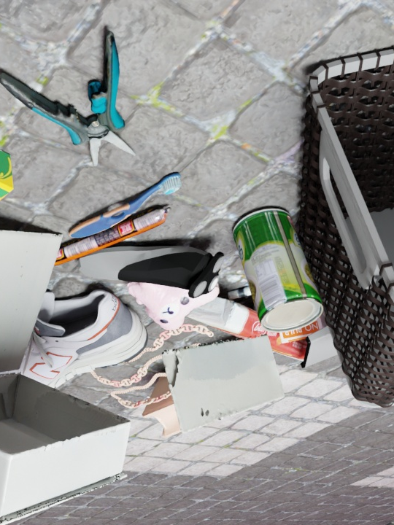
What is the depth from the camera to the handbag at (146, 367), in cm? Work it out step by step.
Opposite edges: (204, 326), (163, 436)
Real size parallel to the image plane: about 16.4 cm
Size in the image = sqrt((204 - 163)^2 + (436 - 326)^2) = 117 px
Focal length: about 670 px
Depth = focal length * real size / size in the image = 670 * 16.4 / 117 = 93.9 cm
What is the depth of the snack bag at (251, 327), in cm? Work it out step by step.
Opposite edges: (192, 310), (305, 353)
Real size parallel to the image plane: about 16.1 cm
Size in the image = sqrt((305 - 192)^2 + (353 - 310)^2) = 121 px
Depth = focal length * real size / size in the image = 670 * 16.1 / 121 = 89.1 cm
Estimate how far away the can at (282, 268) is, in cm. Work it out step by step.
Opposite edges: (254, 209), (298, 329)
Real size parallel to the image plane: about 13.6 cm
Size in the image = sqrt((298 - 254)^2 + (329 - 209)^2) = 128 px
Depth = focal length * real size / size in the image = 670 * 13.6 / 128 = 71.2 cm
